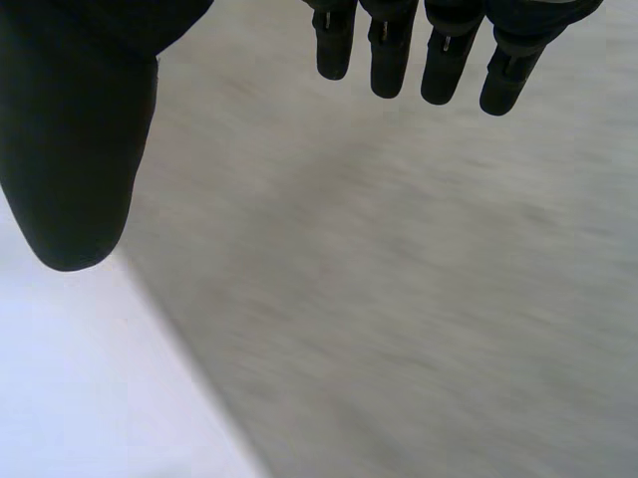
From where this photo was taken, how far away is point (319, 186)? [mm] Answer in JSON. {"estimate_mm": 692}
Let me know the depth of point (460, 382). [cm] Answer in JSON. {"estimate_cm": 55.2}
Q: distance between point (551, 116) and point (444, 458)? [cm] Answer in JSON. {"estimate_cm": 54.0}
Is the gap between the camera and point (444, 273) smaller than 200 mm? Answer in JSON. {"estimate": false}
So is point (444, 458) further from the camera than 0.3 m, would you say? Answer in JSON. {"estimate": true}
